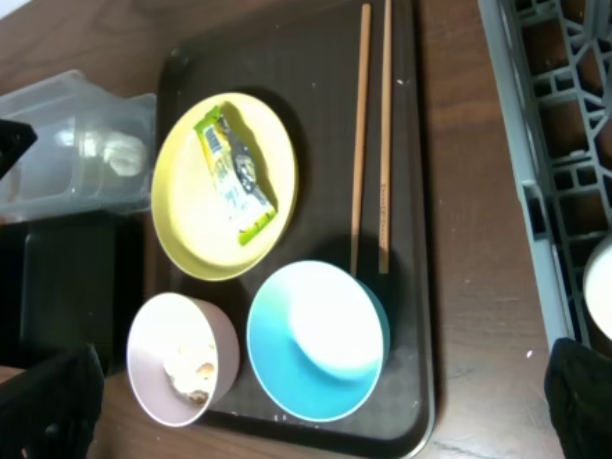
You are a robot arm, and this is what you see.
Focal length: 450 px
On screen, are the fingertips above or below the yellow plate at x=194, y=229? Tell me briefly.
The fingertips appear below the yellow plate at x=194, y=229 in the camera image.

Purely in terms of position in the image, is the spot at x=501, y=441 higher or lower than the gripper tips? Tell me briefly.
In the image, the spot at x=501, y=441 appears lower than the gripper tips.

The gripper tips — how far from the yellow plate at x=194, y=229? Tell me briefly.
roughly 40 centimeters

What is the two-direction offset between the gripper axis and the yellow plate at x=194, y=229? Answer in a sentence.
It's 13 centimeters left and 14 centimeters down in the gripper's frame.

